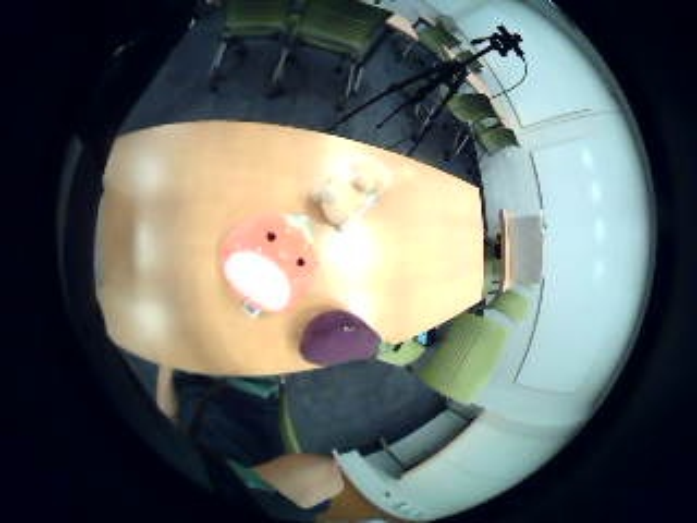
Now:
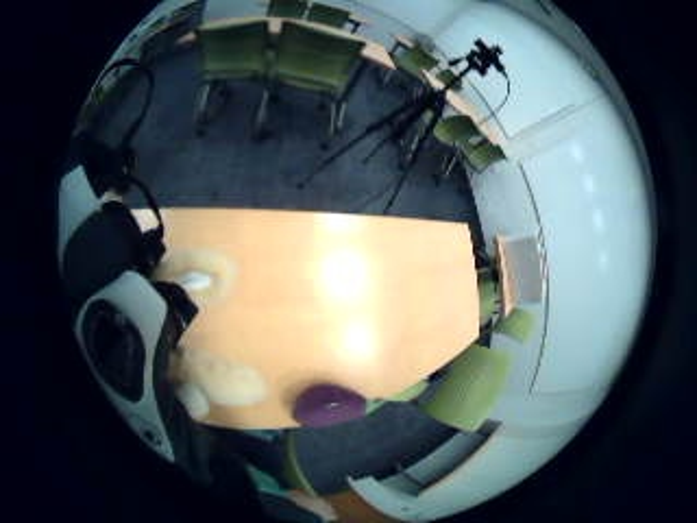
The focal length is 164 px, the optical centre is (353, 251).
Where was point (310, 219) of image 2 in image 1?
[336, 141]
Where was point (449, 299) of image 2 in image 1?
[459, 252]
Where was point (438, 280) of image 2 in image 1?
[450, 229]
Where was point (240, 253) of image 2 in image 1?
[263, 162]
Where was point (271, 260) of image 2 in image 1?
[294, 171]
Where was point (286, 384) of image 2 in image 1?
[292, 311]
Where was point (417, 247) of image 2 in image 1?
[433, 192]
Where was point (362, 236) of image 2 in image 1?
[384, 167]
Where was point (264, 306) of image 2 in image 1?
[281, 215]
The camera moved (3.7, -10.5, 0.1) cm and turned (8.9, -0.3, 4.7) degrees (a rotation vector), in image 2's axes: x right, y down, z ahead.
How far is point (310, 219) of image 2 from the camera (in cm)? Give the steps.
In image 1: (336, 141)
Lens distortion: too large to triangulate
Estimated depth ≈ 32.1 cm
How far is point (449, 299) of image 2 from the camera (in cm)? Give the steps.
In image 1: (459, 252)
Lens distortion: too large to triangulate
Estimated depth ≈ 46.8 cm
